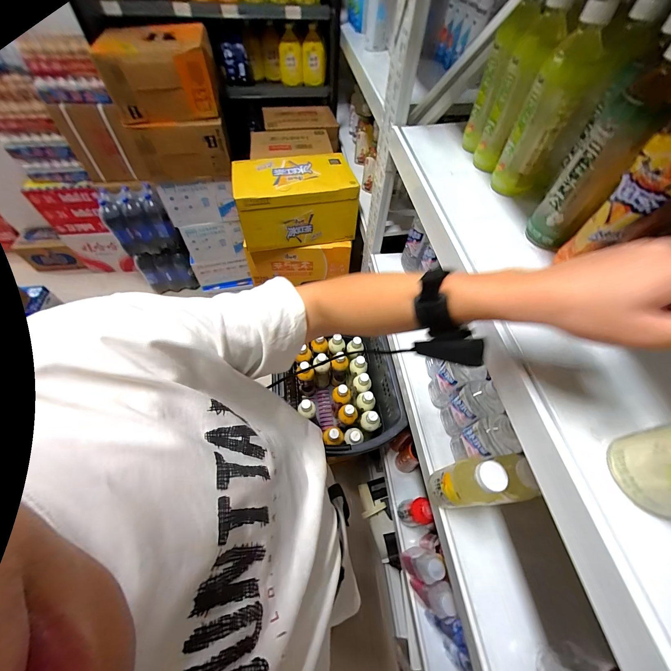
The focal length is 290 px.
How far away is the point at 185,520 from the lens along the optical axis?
0.602 feet

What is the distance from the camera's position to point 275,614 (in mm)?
234

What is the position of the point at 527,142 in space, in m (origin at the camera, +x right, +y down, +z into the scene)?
(0.285, -0.288, 0.431)

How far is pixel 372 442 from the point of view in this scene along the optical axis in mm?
749

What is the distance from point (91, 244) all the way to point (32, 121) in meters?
0.694

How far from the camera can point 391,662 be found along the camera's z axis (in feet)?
3.558

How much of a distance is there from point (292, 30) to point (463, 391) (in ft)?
5.156

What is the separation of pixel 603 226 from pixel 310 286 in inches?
13.25

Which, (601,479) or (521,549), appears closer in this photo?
(601,479)

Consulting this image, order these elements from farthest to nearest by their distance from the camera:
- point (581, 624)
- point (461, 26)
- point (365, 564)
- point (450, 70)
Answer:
point (365, 564) > point (461, 26) > point (450, 70) > point (581, 624)

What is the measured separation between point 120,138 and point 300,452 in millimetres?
1798

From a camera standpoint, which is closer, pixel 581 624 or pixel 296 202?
pixel 581 624

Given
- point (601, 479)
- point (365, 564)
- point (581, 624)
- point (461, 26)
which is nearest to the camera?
point (601, 479)

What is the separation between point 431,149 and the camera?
0.610 m

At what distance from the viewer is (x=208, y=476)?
0.211m

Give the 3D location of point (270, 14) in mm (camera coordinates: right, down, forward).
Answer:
(-252, -1244, 1123)

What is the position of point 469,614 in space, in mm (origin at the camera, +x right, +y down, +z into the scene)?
(225, 469, 488)

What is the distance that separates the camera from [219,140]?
1.125 m

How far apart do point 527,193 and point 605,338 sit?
0.422 m

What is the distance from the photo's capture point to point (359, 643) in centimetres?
113.3

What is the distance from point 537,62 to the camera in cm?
40.0

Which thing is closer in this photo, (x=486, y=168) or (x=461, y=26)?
(x=486, y=168)

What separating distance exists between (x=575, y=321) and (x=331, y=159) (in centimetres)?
105.3
